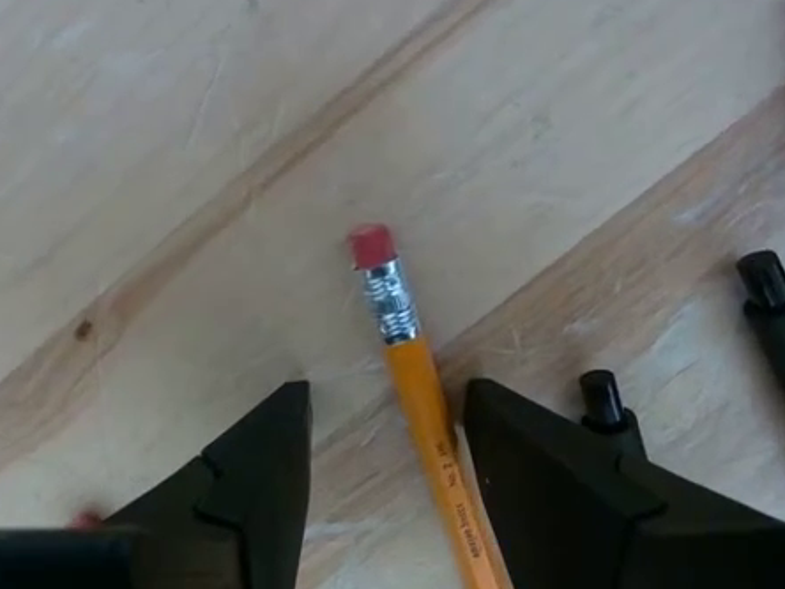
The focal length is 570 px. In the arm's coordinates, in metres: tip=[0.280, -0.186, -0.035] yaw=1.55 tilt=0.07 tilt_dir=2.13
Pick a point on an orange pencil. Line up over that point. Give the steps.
Orange pencil: pixel (414, 372)
Spot straight below the gripper: (384, 397)
Offset right in the picture ≈ 0.002 m
Offset up in the picture ≈ 0.013 m
Picture right, in the arm's axes = (cos(yaw), sin(yaw)) = (cos(1.55), sin(1.55)) = (0.021, 1.000)
Picture up, in the arm's axes = (-sin(yaw), cos(yaw)) = (-1.000, 0.021)
Move = offset right · picture right + offset up · picture up = 0.002 · (0.021, 1.000) + 0.013 · (-1.000, 0.021) = (-0.013, 0.002) m
Target = tip + move = (0.280, -0.186) + (-0.013, 0.002) = (0.267, -0.184) m
Length of the move = √((-0.013)² + 0.002²) = 0.013 m
Already lined up (within 0.02 m)? 0.013 < 0.02, so yes
